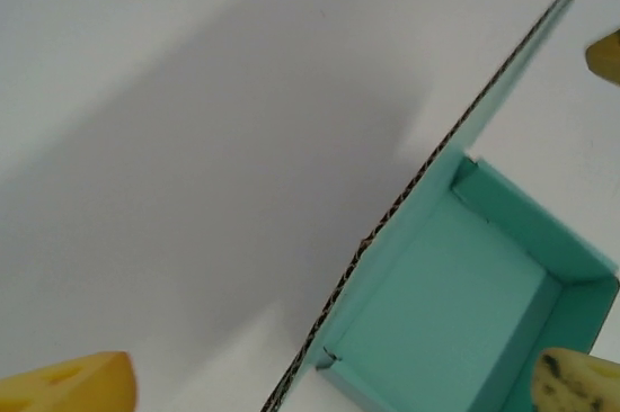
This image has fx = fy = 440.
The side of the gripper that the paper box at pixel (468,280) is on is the right.
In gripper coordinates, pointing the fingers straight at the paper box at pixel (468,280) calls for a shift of 0.08 m right and 0.09 m down.
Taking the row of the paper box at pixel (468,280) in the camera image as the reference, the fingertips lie below it.
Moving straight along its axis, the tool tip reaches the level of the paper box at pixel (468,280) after 0.16 m.
